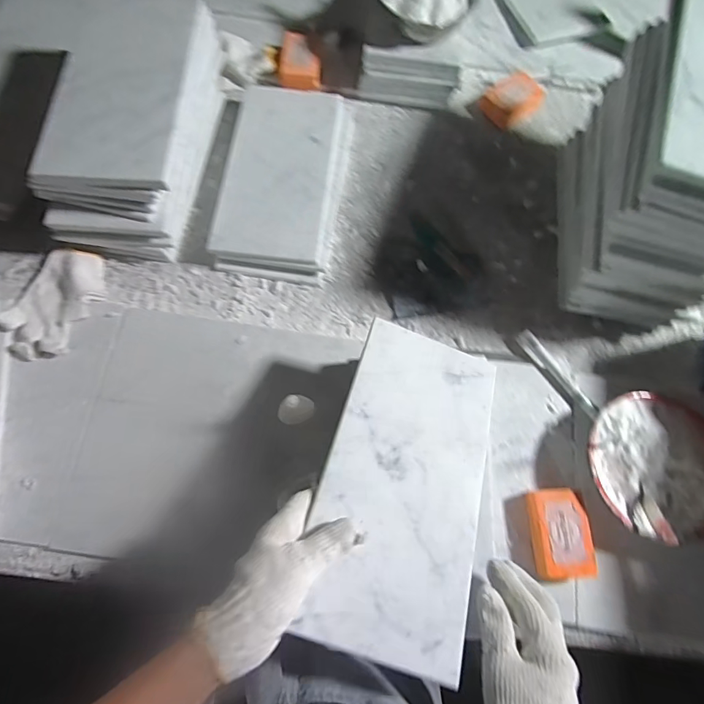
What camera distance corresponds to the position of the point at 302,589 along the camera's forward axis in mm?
317

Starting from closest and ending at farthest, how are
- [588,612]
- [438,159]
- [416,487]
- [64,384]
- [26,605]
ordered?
[416,487] < [588,612] < [64,384] < [438,159] < [26,605]

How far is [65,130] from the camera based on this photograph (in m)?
0.498

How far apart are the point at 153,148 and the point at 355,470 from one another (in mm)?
439

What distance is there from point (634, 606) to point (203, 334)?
62.5 cm

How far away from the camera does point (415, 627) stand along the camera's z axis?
0.347 metres

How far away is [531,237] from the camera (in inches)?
25.84

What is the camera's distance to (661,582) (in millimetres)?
498

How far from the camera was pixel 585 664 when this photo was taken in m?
1.147

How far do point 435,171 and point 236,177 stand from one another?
314 mm

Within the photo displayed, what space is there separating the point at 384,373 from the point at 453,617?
0.224m

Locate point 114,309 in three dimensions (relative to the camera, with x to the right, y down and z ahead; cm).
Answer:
(-32.3, -5.7, 58.0)

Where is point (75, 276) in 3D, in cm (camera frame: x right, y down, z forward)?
(-37.4, -10.2, 57.7)

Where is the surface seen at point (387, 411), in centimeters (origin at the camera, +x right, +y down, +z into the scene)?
(3.6, 6.0, 42.6)

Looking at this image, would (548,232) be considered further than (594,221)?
Yes

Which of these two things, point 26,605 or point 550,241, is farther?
point 26,605

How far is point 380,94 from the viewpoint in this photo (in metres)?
0.709

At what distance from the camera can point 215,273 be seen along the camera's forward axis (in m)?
0.613

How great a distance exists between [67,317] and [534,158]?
75.9 cm

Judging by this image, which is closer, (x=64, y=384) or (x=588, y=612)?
(x=588, y=612)

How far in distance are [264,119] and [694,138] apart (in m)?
0.557

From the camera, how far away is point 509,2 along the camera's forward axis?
2.649 feet

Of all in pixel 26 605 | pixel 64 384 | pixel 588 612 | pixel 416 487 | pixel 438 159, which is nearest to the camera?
pixel 416 487
